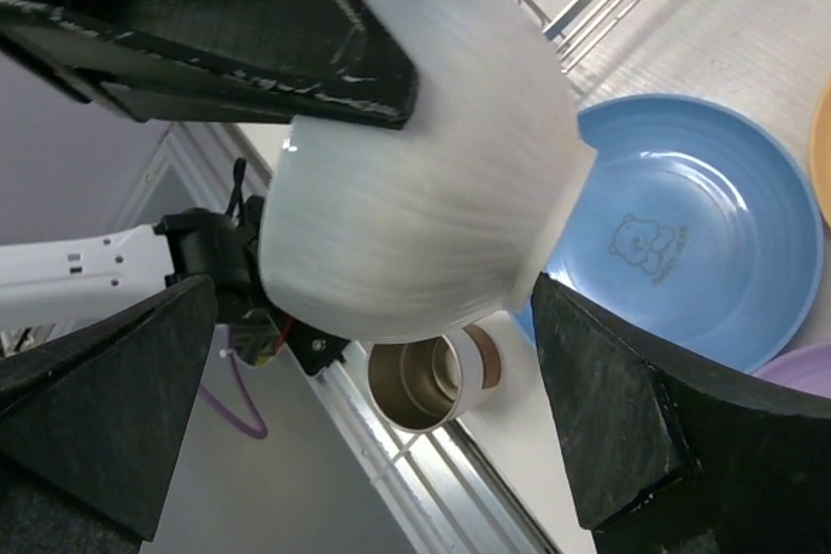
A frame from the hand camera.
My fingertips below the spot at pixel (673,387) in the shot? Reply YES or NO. NO.
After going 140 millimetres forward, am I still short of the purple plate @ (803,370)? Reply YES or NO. NO.
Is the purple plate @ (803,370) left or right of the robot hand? right
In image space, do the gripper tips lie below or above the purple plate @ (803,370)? Above.
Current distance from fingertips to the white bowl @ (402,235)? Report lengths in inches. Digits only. 1.2
